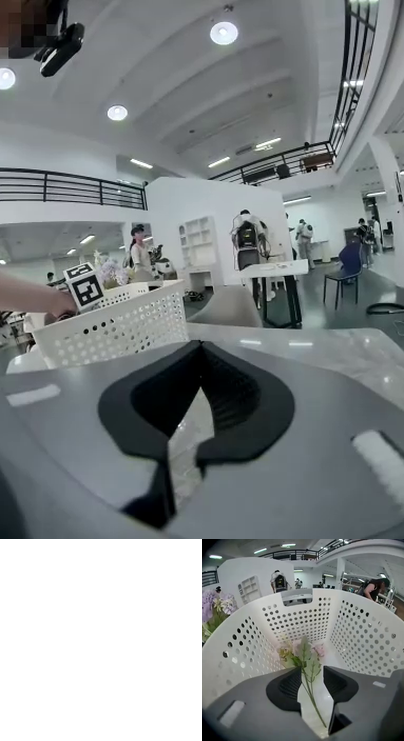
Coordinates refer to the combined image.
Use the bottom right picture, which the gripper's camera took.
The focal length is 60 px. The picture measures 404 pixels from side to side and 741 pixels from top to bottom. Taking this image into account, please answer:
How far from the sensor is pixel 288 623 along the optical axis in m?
0.17

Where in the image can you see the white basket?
(370, 637)

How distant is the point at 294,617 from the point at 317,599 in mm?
79

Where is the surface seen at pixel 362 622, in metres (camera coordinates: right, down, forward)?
(0.131, -0.039, 0.089)

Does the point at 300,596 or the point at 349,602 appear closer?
the point at 349,602

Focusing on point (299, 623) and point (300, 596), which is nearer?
point (299, 623)

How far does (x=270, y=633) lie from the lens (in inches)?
7.17

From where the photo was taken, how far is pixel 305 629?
0.669ft

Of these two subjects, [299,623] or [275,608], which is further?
[299,623]

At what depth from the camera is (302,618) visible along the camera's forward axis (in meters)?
0.17

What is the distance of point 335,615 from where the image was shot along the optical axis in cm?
17.9

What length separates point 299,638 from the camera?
225mm

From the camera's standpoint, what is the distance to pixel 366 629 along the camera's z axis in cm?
8.4

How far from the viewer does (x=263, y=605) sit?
122 millimetres

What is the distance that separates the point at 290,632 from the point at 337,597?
0.19 m

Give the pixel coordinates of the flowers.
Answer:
[302, 651]

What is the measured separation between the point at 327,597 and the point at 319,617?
0.213 feet

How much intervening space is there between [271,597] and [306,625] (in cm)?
12.8

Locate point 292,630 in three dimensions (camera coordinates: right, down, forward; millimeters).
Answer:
(-33, -32, 194)
